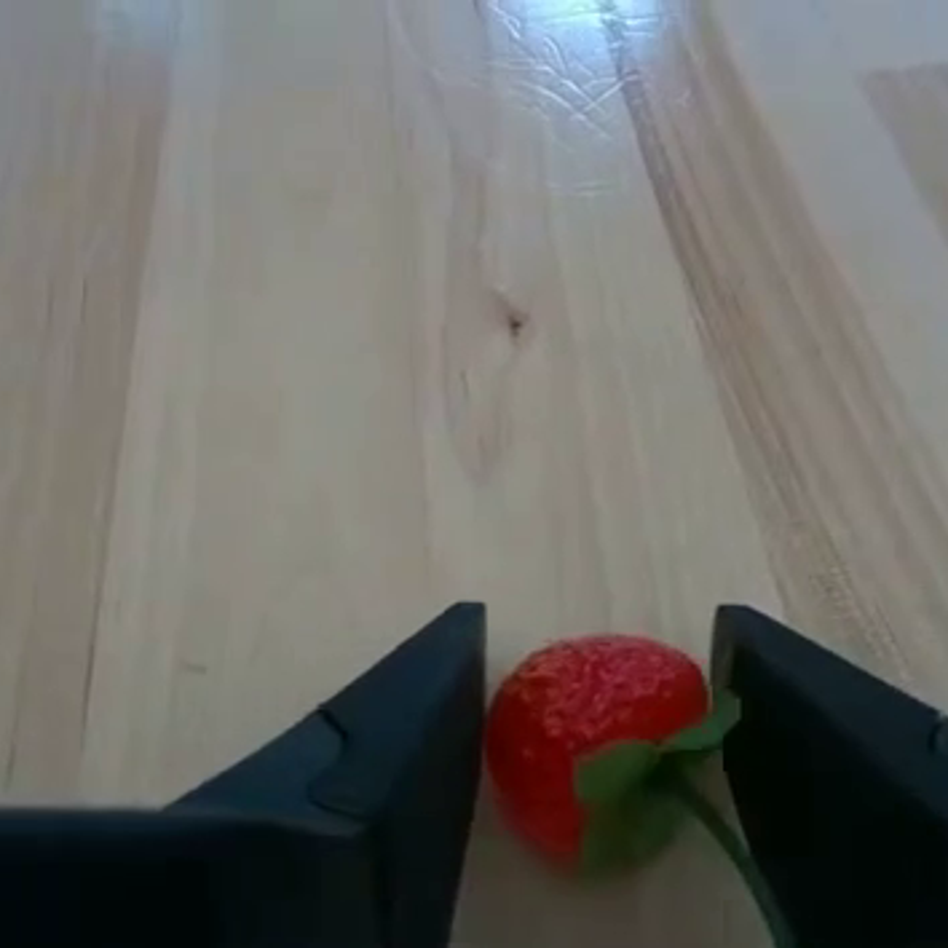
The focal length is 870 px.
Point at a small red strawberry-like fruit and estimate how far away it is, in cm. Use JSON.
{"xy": [595, 721], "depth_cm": 9.3}
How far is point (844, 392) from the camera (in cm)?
13.5
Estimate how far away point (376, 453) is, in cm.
13.5
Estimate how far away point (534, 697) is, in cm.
9.7
